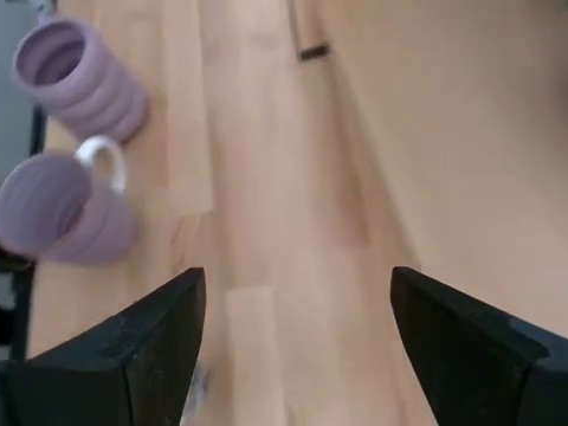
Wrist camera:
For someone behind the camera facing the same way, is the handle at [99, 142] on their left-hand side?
yes
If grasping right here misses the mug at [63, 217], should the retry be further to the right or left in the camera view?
left
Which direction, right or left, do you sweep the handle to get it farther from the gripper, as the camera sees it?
left
